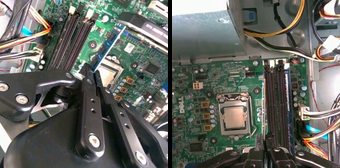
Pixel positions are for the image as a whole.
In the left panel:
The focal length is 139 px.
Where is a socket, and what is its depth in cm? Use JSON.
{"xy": [107, 71], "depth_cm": 21.8}
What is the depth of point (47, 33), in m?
0.167
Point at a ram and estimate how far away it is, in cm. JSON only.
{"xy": [107, 46], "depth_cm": 15.3}
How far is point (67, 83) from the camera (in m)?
0.111
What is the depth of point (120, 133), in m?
0.079
